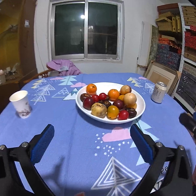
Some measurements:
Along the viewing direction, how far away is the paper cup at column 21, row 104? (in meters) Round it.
0.22 m from the camera.
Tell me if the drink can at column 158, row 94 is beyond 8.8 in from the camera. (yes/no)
Yes
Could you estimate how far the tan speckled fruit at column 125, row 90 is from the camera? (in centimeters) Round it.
Estimated at 33 cm.
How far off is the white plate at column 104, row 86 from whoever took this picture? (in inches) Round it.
Somewhere near 17 in.
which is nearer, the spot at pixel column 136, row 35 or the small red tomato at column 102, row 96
Going with the small red tomato at column 102, row 96.
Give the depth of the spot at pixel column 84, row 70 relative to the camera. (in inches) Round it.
I'd say 55 in.
